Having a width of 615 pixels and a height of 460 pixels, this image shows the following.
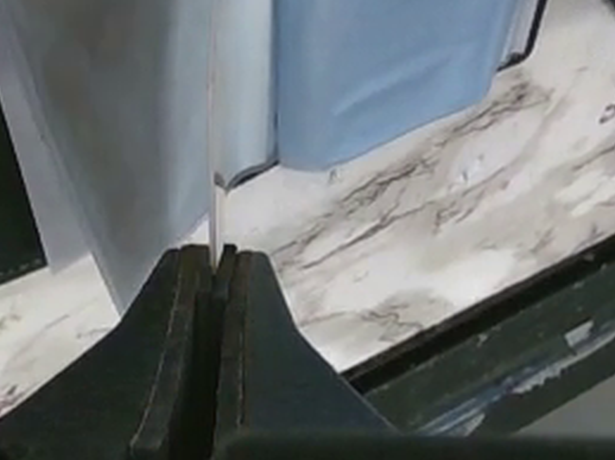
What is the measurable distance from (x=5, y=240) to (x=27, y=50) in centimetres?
5.0

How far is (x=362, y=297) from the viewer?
0.315 meters

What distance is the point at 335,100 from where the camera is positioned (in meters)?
0.211

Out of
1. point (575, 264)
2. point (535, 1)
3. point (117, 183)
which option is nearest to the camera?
point (117, 183)

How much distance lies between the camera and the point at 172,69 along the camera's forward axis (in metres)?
0.186

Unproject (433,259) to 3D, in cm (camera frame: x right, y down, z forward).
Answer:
(4.3, 1.0, 32.5)

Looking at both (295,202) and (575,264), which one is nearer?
(295,202)

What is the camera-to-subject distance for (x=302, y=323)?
1.010 ft

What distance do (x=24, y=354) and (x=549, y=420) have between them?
13.98 inches

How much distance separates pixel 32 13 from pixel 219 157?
69mm

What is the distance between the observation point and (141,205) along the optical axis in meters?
0.206

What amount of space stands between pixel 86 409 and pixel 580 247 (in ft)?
1.082

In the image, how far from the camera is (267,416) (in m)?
0.083

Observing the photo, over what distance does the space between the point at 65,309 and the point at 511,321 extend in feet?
0.740

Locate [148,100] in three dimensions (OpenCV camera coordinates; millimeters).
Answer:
(-32, -26, 187)

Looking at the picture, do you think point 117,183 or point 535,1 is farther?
point 535,1

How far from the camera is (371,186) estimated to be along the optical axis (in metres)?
0.271

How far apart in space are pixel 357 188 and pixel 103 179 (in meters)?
0.093

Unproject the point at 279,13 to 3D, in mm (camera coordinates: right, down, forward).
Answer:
(-6, -46, 192)

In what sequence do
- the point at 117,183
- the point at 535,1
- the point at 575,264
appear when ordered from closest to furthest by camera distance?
the point at 117,183, the point at 535,1, the point at 575,264

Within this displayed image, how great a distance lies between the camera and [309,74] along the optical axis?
0.203 m

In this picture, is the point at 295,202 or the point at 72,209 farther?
the point at 295,202

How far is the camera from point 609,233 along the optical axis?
39.1 centimetres
